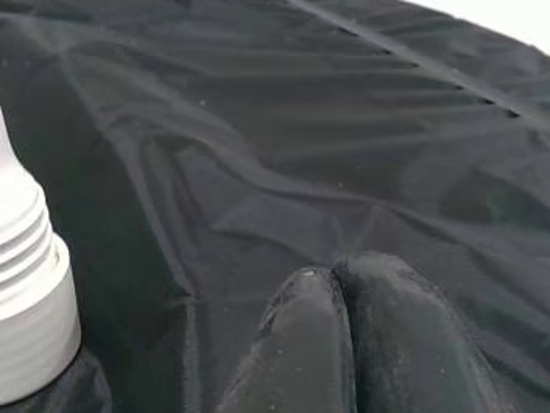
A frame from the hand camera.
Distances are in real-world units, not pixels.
The straight-line distance between the spot at (x=10, y=176) and the spot at (x=84, y=352) is 65 millimeters.
The spot at (x=100, y=19) is at a depth of 523 millimeters.
The direct distance between the spot at (x=508, y=169) and the spot at (x=407, y=114) works out to 71 millimeters.
The spot at (x=508, y=169) is at a depth of 286 millimeters.
The range from the camera to the spot at (x=451, y=236) is 237 millimeters.
The depth of the spot at (x=469, y=279) is 219 millimeters.
